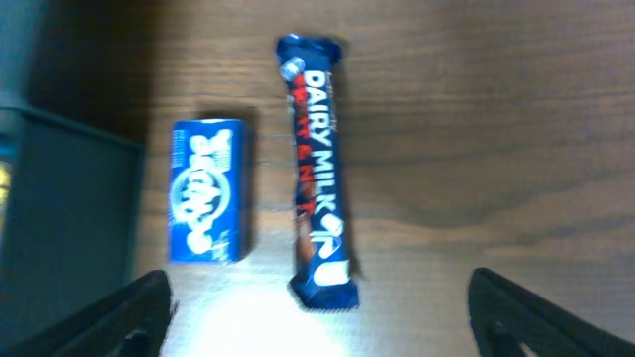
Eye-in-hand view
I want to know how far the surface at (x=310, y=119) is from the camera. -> Estimated at 165 mm.
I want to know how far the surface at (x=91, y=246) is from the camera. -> Estimated at 173 mm.
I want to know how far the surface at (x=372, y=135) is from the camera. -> Estimated at 187 mm.
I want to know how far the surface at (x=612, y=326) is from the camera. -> Estimated at 163 mm.
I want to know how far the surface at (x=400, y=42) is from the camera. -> Estimated at 191 mm.
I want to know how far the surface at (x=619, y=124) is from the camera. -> Estimated at 173 mm.
